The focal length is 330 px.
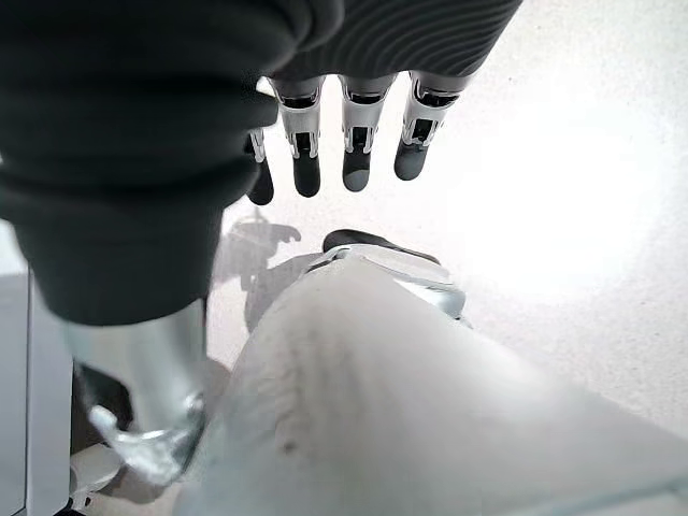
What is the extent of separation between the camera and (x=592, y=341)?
51.4 cm

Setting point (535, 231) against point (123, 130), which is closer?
point (123, 130)

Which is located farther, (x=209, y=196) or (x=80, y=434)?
(x=80, y=434)

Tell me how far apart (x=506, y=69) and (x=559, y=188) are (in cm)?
19.9

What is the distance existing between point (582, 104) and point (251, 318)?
0.66 metres

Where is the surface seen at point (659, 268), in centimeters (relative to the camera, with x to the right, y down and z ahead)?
(47.2, 1.0, 48.1)

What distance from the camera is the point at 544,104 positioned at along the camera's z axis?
495mm

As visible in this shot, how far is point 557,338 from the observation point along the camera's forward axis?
0.53 metres

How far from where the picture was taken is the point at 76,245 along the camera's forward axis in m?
0.05

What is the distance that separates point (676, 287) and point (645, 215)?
11.5 cm

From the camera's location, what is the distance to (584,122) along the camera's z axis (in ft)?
1.59

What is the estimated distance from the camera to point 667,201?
469 mm

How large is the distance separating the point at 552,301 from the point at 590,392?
156mm

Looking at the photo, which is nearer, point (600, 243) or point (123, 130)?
point (123, 130)

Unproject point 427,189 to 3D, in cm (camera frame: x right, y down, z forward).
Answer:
(14.8, -12.0, 55.0)

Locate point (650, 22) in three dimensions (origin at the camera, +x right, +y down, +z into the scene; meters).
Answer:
(0.437, -0.336, 0.448)

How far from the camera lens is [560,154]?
1.631 ft

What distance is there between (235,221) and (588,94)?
617 millimetres

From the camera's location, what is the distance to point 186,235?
2.11 inches

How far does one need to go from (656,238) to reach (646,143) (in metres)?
0.14

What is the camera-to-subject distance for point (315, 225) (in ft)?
2.00
